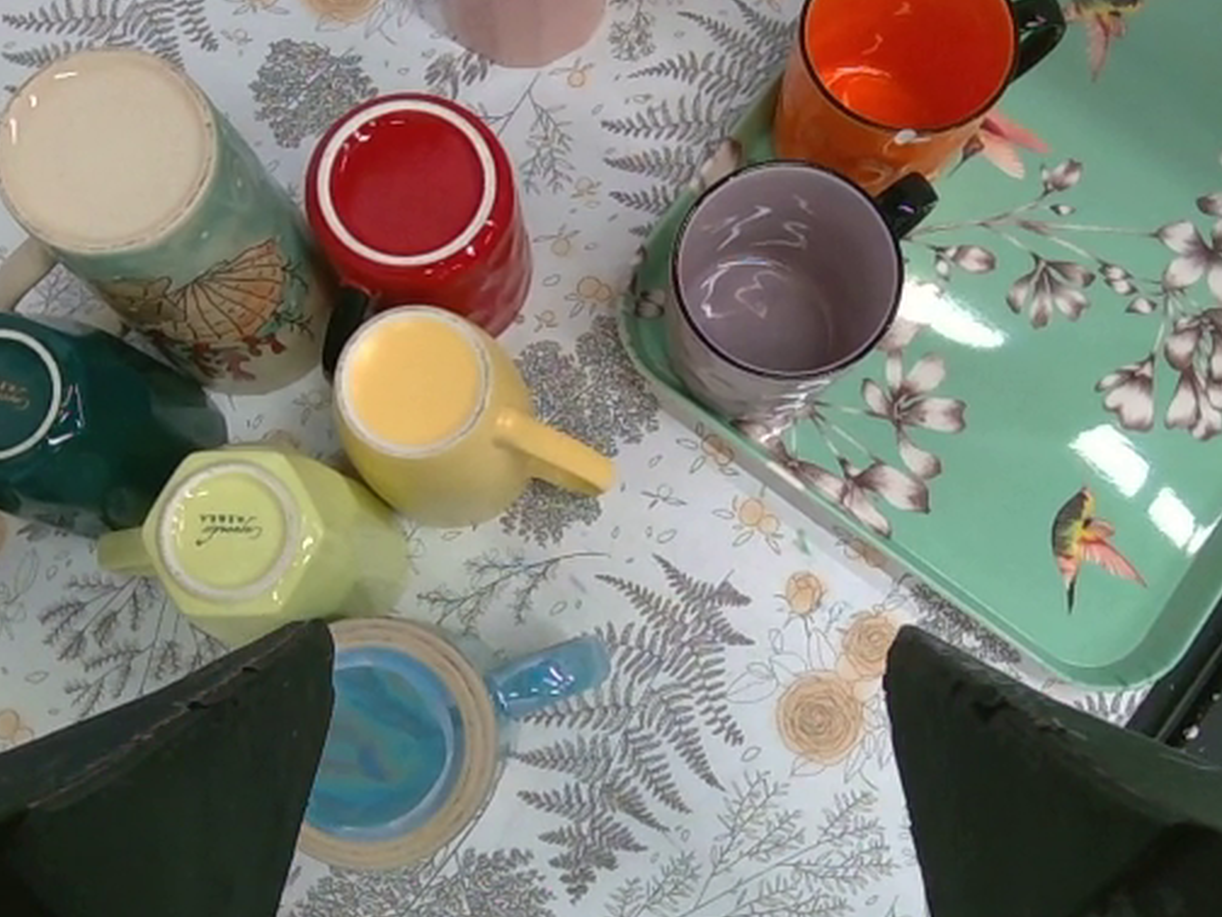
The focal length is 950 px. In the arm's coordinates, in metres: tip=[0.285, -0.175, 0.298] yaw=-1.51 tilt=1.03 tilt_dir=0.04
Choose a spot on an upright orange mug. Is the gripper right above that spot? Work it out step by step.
Upright orange mug: pixel (903, 44)
Spot straight below the gripper: (592, 670)
Gap right in the picture ≈ 0.136 m
Gap up in the picture ≈ 0.281 m
Picture right, in the arm's axes = (cos(yaw), sin(yaw)) = (cos(-1.51), sin(-1.51)) = (0.061, -0.998)
Picture up, in the arm's axes = (-sin(yaw), cos(yaw)) = (0.998, 0.061)
Move = gap right × picture right + gap up × picture up = 0.136 × (0.061, -0.998) + 0.281 × (0.998, 0.061) = (0.289, -0.119) m
New position = tip + move = (0.285, -0.175) + (0.289, -0.119) = (0.574, -0.294) m
Length of the move = √(0.289² + (-0.119)²) = 0.313 m
Lined up (within 0.02 m)? 0.313 ≥ 0.02, so no
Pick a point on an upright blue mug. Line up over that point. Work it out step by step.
Upright blue mug: pixel (393, 736)
Spot straight below the gripper: (592, 670)
Gap right in the picture ≈ -0.065 m
Gap up in the picture ≈ -0.022 m
Picture right, in the arm's axes = (cos(yaw), sin(yaw)) = (cos(-1.51), sin(-1.51)) = (0.061, -0.998)
Picture up, in the arm's axes = (-sin(yaw), cos(yaw)) = (0.998, 0.061)
Move = gap right × picture right + gap up × picture up = -0.065 × (0.061, -0.998) + (-0.022) × (0.998, 0.061) = (-0.026, 0.064) m
New position = tip + move = (0.285, -0.175) + (-0.026, 0.064) = (0.259, -0.111) m
Length of the move = √((-0.026)² + 0.064²) = 0.069 m
Lined up to begin with (within 0.02 m)? 0.069 ≥ 0.02, so no
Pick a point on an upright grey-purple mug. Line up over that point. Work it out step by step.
Upright grey-purple mug: pixel (781, 299)
Spot straight below the gripper: (592, 670)
Gap right in the picture ≈ 0.087 m
Gap up in the picture ≈ 0.173 m
Picture right, in the arm's axes = (cos(yaw), sin(yaw)) = (cos(-1.51), sin(-1.51)) = (0.061, -0.998)
Picture up, in the arm's axes = (-sin(yaw), cos(yaw)) = (0.998, 0.061)
Move = gap right × picture right + gap up × picture up = 0.087 × (0.061, -0.998) + 0.173 × (0.998, 0.061) = (0.178, -0.076) m
New position = tip + move = (0.285, -0.175) + (0.178, -0.076) = (0.463, -0.251) m
Length of the move = √(0.178² + (-0.076)²) = 0.194 m
Lined up to begin with (within 0.02 m)? 0.194 ≥ 0.02, so no
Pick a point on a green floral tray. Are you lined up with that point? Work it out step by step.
Green floral tray: pixel (1194, 372)
Spot straight below the gripper: (592, 670)
Gap right in the picture ≈ 0.289 m
Gap up in the picture ≈ 0.146 m
Picture right, in the arm's axes = (cos(yaw), sin(yaw)) = (cos(-1.51), sin(-1.51)) = (0.061, -0.998)
Picture up, in the arm's axes = (-sin(yaw), cos(yaw)) = (0.998, 0.061)
Move = gap right × picture right + gap up × picture up = 0.289 × (0.061, -0.998) + 0.146 × (0.998, 0.061) = (0.163, -0.280) m
New position = tip + move = (0.285, -0.175) + (0.163, -0.280) = (0.448, -0.455) m
Length of the move = √(0.163² + (-0.280)²) = 0.324 m
Lined up (within 0.02 m)? 0.324 ≥ 0.02, so no
